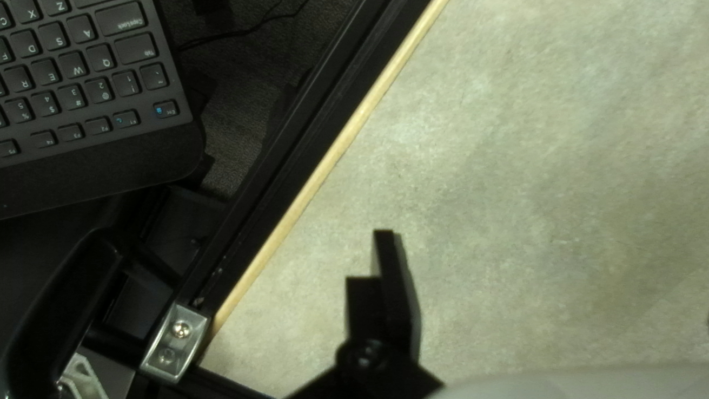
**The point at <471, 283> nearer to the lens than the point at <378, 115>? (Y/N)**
N

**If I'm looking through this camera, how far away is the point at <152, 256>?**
407 millimeters

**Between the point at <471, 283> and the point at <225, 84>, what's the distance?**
938 millimeters

